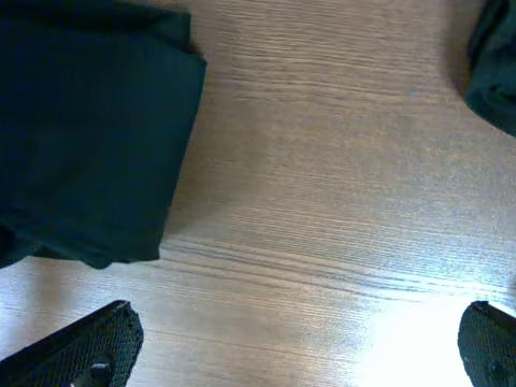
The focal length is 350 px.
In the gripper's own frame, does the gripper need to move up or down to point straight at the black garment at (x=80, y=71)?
up

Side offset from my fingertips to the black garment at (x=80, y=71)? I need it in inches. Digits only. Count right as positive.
-7.5

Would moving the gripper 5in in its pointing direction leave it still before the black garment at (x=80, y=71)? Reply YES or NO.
YES.

